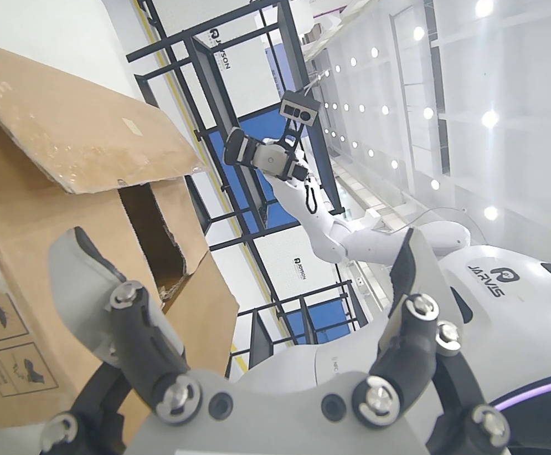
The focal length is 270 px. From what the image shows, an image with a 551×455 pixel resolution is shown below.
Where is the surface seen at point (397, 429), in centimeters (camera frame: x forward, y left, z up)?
(5.3, -2.5, -4.1)

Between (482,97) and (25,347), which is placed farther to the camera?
(482,97)

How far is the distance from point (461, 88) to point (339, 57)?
105.07 inches

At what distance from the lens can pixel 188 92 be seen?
2742 mm

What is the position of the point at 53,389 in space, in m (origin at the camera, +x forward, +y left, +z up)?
(0.152, 0.133, -0.097)

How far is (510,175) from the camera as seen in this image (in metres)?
3.98

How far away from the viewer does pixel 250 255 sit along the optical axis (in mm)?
3440

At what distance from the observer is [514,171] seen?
3.91 metres

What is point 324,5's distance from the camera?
4.31m

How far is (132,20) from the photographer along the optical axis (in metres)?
2.24

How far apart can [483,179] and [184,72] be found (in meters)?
4.91

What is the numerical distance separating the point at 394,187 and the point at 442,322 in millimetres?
6484

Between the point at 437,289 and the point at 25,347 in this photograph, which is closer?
the point at 437,289

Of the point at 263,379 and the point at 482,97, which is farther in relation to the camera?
the point at 482,97

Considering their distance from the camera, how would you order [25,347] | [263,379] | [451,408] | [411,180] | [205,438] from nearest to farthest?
1. [205,438]
2. [451,408]
3. [25,347]
4. [263,379]
5. [411,180]

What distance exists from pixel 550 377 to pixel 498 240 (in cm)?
559.9

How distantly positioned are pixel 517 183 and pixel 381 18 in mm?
3643

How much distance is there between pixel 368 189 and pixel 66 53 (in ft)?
21.27

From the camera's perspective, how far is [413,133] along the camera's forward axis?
5.01 m

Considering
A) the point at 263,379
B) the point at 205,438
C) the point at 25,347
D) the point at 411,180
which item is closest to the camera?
the point at 205,438

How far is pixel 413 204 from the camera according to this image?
5.62 meters

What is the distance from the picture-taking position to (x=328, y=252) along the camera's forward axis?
62.0 centimetres

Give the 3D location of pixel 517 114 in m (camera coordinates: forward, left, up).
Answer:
(3.547, -3.506, 1.631)
